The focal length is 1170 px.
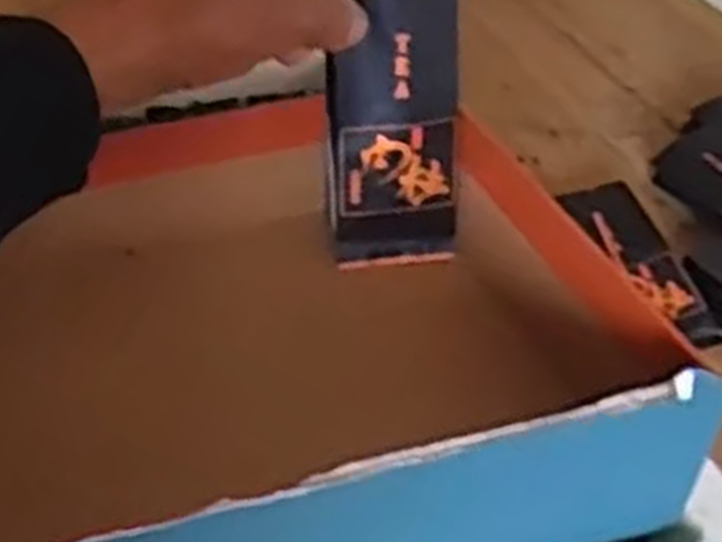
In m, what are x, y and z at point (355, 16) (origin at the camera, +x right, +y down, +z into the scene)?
(-0.003, -0.101, 0.469)

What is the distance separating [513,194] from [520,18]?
1.910ft

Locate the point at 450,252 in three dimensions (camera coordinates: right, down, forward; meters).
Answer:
(0.036, -0.010, 0.566)

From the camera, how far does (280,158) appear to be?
0.57m

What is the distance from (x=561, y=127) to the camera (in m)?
0.93

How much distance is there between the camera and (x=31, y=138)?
1.244ft

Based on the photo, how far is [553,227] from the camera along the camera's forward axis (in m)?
0.48

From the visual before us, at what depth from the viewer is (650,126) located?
92.9cm

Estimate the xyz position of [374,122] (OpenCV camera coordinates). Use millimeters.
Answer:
(4, -65, 521)

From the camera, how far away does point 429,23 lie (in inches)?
19.94

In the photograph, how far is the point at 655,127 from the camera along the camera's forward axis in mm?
928

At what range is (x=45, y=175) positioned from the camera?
38.6 centimetres

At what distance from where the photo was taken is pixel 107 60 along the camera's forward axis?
0.36 meters
